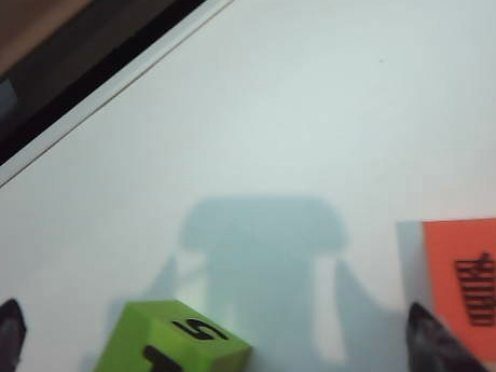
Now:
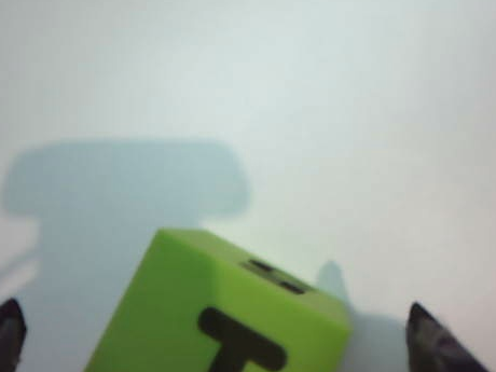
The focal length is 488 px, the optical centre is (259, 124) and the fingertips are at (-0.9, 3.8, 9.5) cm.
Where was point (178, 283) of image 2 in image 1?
[133, 332]
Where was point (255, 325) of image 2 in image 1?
[170, 355]
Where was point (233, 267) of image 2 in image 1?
[162, 326]
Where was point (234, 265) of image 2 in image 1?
[165, 324]
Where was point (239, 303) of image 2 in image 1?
[163, 344]
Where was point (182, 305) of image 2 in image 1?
[132, 344]
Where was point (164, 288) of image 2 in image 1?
[126, 335]
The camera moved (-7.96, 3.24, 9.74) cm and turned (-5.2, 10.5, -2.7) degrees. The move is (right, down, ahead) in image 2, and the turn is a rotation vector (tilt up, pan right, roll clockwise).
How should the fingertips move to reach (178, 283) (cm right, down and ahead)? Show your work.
Same point in image 1: (133, 332)
Lens distortion: small
Corrected for the turn = (133, 332) rotated by (5.2, -10.5, 2.7) degrees = (29, 285)
Shift in x = 29 - 178 = -149 px
Pixels from centre = 29 - 259 = -230 px
Depth = (focal length × move right - pixels from centre × move ahead) / shift = (488 × (-7.96) - (-230) × 9.74) / (-149) = (-3884.48 - (-2240.2)) / (-149) = -1644.28 / (-149) = 11.0 cm
Right of the camera = (x - centre x) × depth / focal length = (178 - 259) × 11.0 / 488 = -1.8 cm
Down from the camera = (y - centre y) × depth / focal length = (283 - 124) × 11.0 / 488 = 3.6 cm
Offset = (right, down, depth) - fingertips = (-1.8, 3.6, 11.0) - (-0.9, 3.8, 9.5) = (-0.9, -0.2, 1.5) cm
Is that point where the fingertips would close? maybe
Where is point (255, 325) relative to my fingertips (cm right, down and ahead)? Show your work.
Same point in image 1: (170, 355)
Lens distortion: small
Corrected for the turn = (170, 355) rotated by (5.2, -10.5, 2.7) degrees = (69, 307)
Shift in x = 69 - 255 = -186 px
Pixels from centre = 69 - 259 = -190 px
Depth = (focal length × move right - pixels from centre × move ahead) / shift = (488 × (-7.96) - (-190) × 9.74) / (-186) = (-3884.48 - (-1850.6)) / (-186) = -2033.88 / (-186) = 10.9 cm
Right of the camera = (x - centre x) × depth / focal length = (255 - 259) × 10.9 / 488 = -0.1 cm
Down from the camera = (y - centre y) × depth / focal length = (325 - 124) × 10.9 / 488 = 4.5 cm
Offset = (right, down, depth) - fingertips = (-0.1, 4.5, 10.9) - (-0.9, 3.8, 9.5) = (0.8, 0.7, 1.4) cm
Is that point where the fingertips would close? maybe
